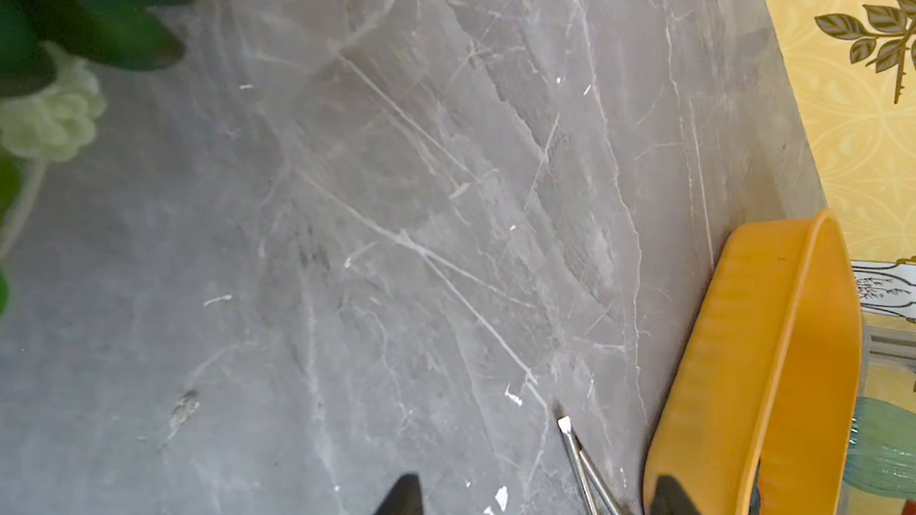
Do you need to move left to be aligned with the orange-yellow plastic storage box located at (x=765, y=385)?
(A) No (B) Yes
A
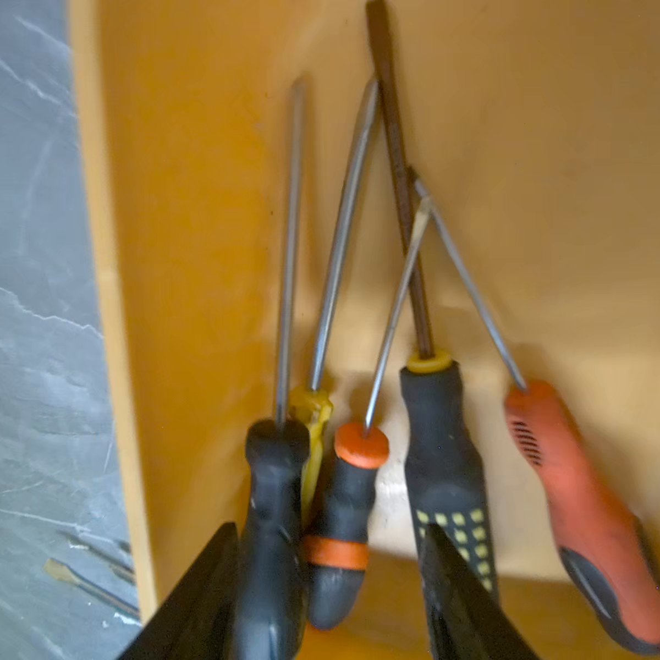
Do you need to move left to be aligned with the screwdriver located at (x=600, y=537)?
(A) Yes (B) No
B
